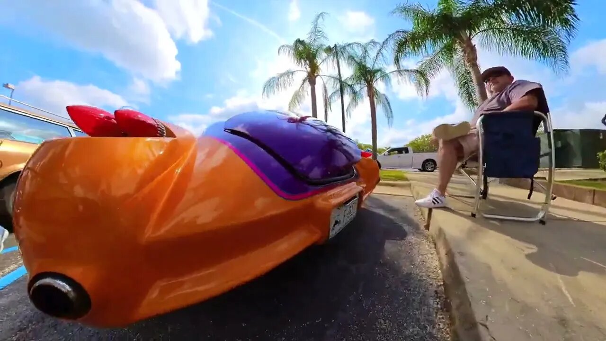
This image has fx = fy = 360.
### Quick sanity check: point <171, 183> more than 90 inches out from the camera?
Nope.

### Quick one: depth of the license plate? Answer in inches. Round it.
62 inches.

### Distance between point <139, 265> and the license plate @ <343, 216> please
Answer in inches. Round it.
34 inches.

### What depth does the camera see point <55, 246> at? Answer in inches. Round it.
37 inches.

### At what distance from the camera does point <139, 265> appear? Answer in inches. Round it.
38 inches.

